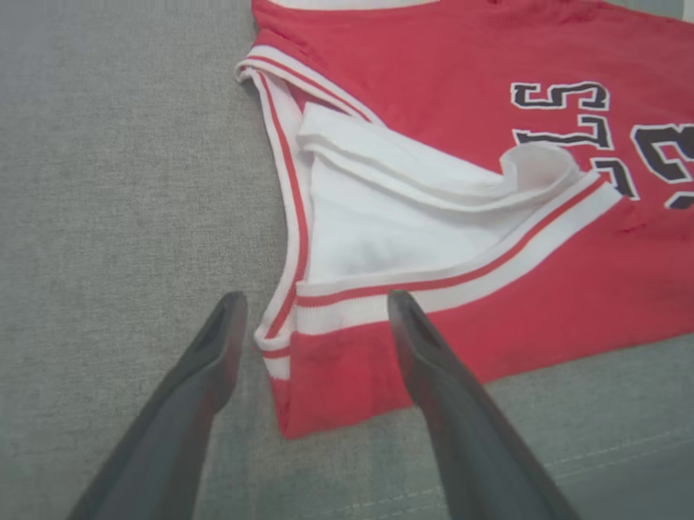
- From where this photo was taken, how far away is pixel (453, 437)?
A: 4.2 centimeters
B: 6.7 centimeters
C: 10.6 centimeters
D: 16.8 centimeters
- B
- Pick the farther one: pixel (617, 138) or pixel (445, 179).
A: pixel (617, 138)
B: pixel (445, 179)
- A
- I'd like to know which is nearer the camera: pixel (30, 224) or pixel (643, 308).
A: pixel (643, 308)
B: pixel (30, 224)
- B
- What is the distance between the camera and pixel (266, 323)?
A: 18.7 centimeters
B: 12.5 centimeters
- B
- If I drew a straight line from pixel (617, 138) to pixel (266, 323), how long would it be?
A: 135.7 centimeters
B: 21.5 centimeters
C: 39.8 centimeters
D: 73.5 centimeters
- B
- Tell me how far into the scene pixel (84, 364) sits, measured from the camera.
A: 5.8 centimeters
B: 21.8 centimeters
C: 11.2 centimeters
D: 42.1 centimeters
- C
